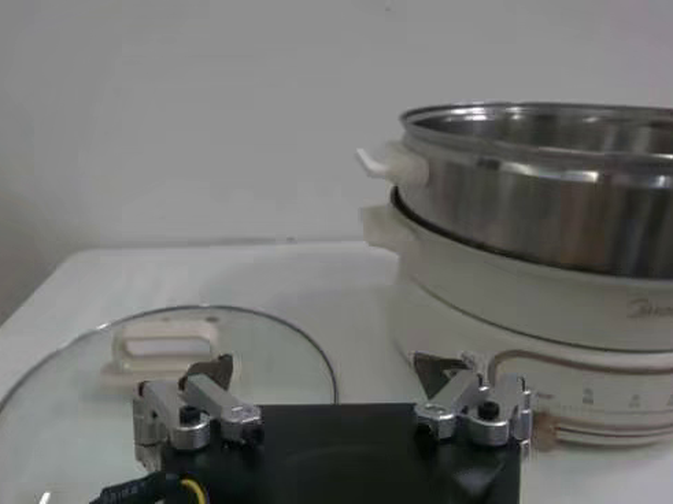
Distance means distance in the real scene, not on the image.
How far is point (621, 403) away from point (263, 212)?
1.634 ft

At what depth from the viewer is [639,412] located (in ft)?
1.054

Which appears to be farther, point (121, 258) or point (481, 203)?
point (121, 258)

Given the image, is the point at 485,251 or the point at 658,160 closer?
the point at 658,160

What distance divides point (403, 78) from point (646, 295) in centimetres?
44.7

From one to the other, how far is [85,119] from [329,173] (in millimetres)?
349

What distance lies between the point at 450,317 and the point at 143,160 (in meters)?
0.488

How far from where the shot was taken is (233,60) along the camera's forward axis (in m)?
0.592

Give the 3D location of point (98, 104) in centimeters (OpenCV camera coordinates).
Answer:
(-32.5, -20.1, 58.8)

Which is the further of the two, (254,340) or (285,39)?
(285,39)

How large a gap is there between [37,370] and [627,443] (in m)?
0.491

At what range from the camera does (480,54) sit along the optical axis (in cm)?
63.2

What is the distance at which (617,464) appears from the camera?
33.5 cm

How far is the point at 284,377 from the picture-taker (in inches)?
16.05

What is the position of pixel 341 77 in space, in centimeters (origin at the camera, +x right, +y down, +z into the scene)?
(0.6, -23.9, 61.9)

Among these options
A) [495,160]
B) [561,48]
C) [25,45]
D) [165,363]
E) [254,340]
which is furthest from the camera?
[561,48]

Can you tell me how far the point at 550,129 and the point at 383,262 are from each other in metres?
0.261

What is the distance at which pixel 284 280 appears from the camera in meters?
0.584

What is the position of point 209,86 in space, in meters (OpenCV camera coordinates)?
(-0.174, -0.224, 0.600)

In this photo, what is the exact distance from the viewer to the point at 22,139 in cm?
59.0

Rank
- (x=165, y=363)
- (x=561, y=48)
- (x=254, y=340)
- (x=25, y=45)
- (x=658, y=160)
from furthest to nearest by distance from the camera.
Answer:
(x=561, y=48), (x=25, y=45), (x=254, y=340), (x=165, y=363), (x=658, y=160)

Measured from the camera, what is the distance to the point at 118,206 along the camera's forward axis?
644 millimetres

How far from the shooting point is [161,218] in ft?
2.166
